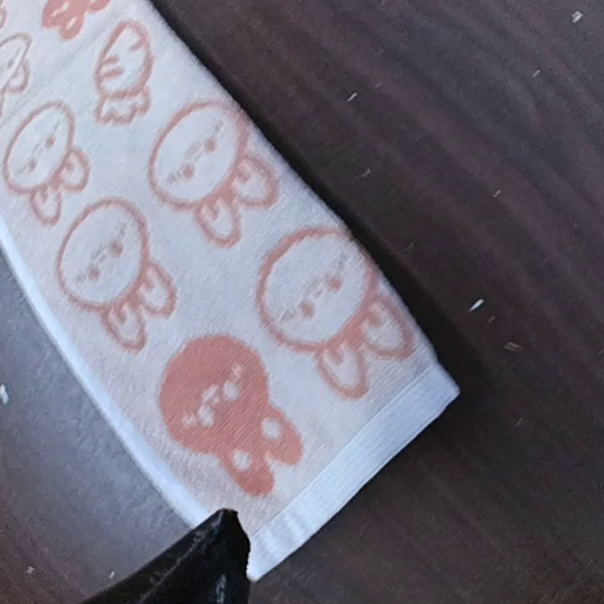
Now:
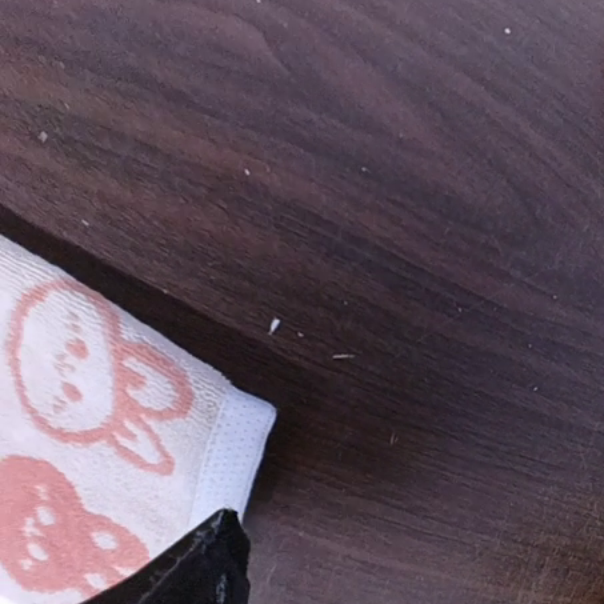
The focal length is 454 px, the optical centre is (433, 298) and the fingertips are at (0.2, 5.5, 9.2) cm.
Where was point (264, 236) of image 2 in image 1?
[494, 241]
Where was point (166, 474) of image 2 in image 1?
[353, 396]
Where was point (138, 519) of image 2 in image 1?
[308, 423]
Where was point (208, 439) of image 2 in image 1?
[409, 383]
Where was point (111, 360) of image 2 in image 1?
[360, 299]
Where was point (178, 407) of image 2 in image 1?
[401, 350]
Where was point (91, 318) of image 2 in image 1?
[359, 264]
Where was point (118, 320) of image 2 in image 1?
[378, 275]
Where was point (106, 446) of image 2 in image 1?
[312, 357]
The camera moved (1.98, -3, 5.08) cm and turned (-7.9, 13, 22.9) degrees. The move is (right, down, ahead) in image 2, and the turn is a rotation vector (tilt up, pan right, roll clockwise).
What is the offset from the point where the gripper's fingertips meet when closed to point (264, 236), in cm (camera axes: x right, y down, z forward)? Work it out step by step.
Same point in image 1: (494, 241)
Lens distortion: too large to triangulate
Depth ~ 13.3 cm
Right of the camera ~ -5.2 cm
Down from the camera ~ -1.9 cm
From the fingertips = (right, down, depth) - fingertips = (-5.2, -1.9, 13.3) - (0.2, 5.5, 9.2) = (-5.4, -7.4, 4.1) cm
If I closed now, would that point be between the fingertips? no
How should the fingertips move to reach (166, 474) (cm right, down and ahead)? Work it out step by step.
Same point in image 1: (353, 396)
Lens distortion: too large to triangulate
Depth ~ 10.6 cm
Right of the camera ~ -7.6 cm
Down from the camera ~ 5.0 cm
From the fingertips = (right, down, depth) - fingertips = (-7.6, 5.0, 10.6) - (0.2, 5.5, 9.2) = (-7.8, -0.5, 1.4) cm
If I closed now, would that point be between the fingertips? no
